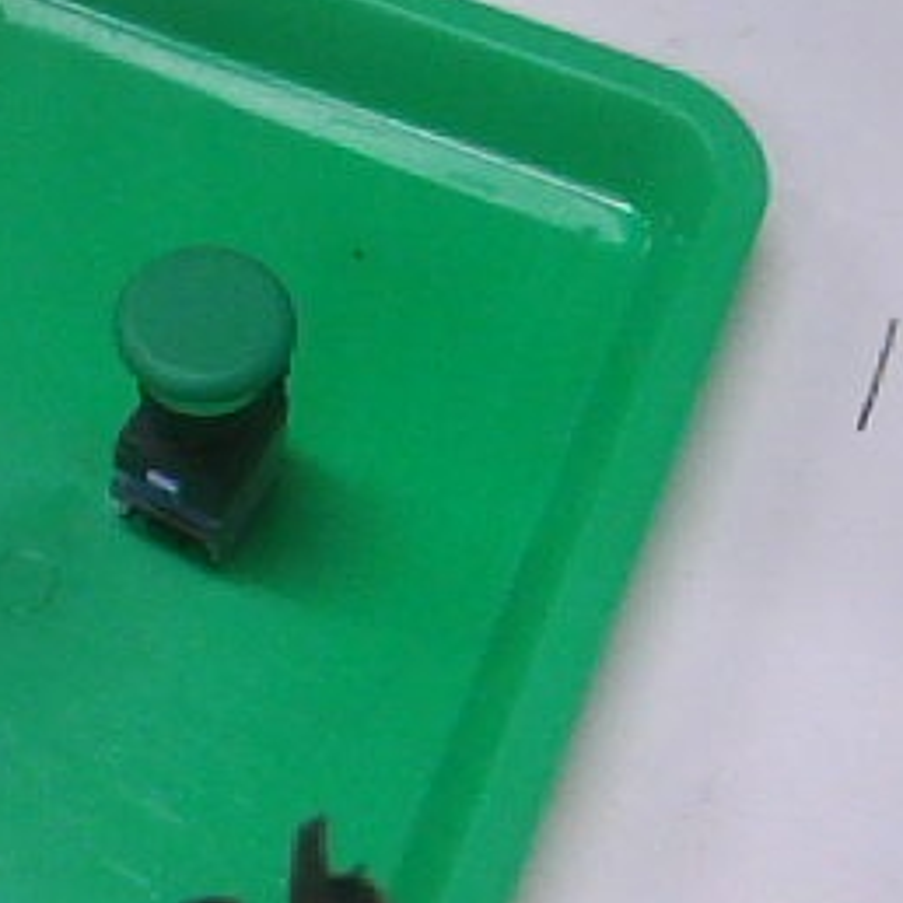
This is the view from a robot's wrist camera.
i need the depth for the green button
around 34.9 cm
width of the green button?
around 3.6 cm
